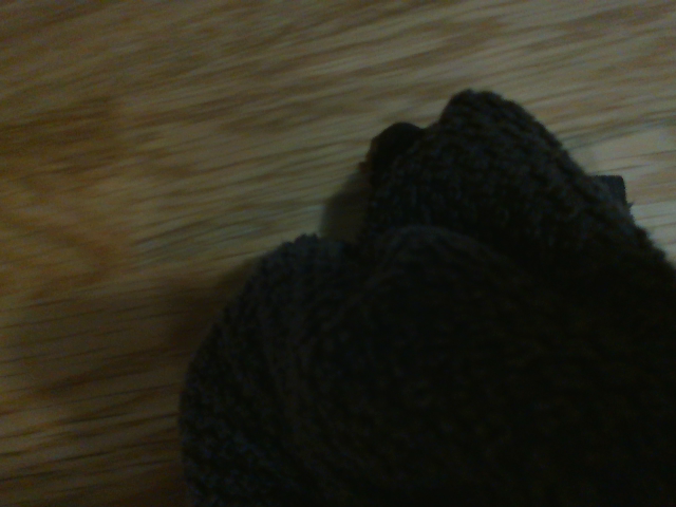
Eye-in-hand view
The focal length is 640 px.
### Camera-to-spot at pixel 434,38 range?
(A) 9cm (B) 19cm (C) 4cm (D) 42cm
(B) 19cm

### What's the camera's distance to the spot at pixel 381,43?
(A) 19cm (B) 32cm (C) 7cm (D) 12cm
(A) 19cm

